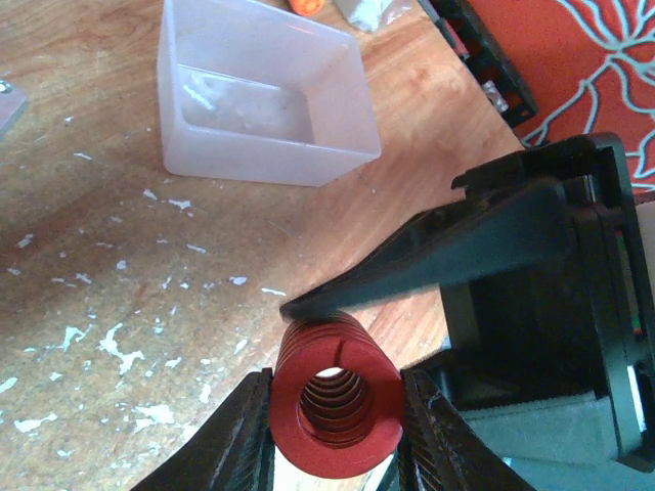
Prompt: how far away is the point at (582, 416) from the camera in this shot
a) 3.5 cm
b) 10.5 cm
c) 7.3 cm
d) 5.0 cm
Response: b

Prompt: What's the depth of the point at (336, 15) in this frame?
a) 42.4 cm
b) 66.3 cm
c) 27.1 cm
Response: a

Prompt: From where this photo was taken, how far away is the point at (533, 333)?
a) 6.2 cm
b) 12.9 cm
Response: b

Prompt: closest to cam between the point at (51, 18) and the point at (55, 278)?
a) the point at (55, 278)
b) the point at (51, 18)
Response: a

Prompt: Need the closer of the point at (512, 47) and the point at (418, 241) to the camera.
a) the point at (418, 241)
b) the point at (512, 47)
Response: a

